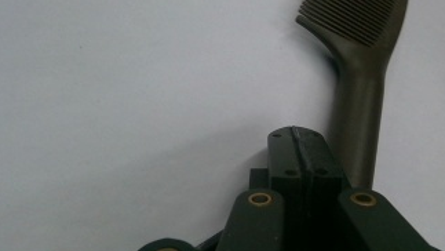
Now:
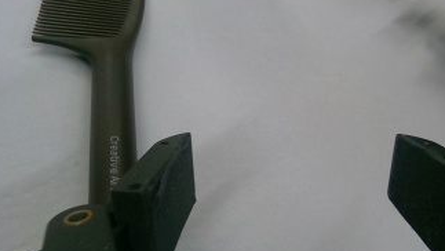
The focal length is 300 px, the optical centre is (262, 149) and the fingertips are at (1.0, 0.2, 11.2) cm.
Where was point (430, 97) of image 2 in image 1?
out of view
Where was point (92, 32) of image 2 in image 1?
[352, 33]
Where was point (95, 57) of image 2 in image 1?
[347, 65]
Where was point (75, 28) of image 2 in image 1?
[337, 21]
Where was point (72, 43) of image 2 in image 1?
[329, 38]
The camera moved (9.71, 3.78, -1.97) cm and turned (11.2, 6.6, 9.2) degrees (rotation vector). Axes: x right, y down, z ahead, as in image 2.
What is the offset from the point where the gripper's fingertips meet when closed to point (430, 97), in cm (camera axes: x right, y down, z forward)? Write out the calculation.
In image 1: out of view, so can't triangulate
Depth: about 29.3 cm
Right of the camera: about 16.6 cm
Down from the camera: about -5.1 cm
From the fingertips = (right, down, depth) - fingertips = (16.6, -5.1, 29.3) - (1.0, 0.2, 11.2) = (15.6, -5.3, 18.1) cm
Between the fingers? no
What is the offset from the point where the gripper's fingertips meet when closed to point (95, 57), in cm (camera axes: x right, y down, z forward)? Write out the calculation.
In image 1: (347, 65)
Lens distortion: small
Corrected for the turn = (347, 65) rotated by (-11.2, -6.6, -9.2) degrees = (299, 118)
Disparity in x = 299 - 95 = 204 px
Pixels from centre = 299 - 262 = 37 px
Depth = (focal length * move right - pixels from centre * move ahead) / disparity = (300 * 9.71 - 37 * (-1.97)) / 204 = (2913 - (-72.89)) / 204 = 2985.89 / 204 = 14.6 cm
Right of the camera = (x - centre x) * depth / focal length = (95 - 262) * 14.6 / 300 = -8.1 cm
Down from the camera = (y - centre y) * depth / focal length = (57 - 149) * 14.6 / 300 = -4.5 cm
From the fingertips = (right, down, depth) - fingertips = (-8.1, -4.5, 14.6) - (1.0, 0.2, 11.2) = (-9.1, -4.7, 3.4) cm
Between the fingers? no
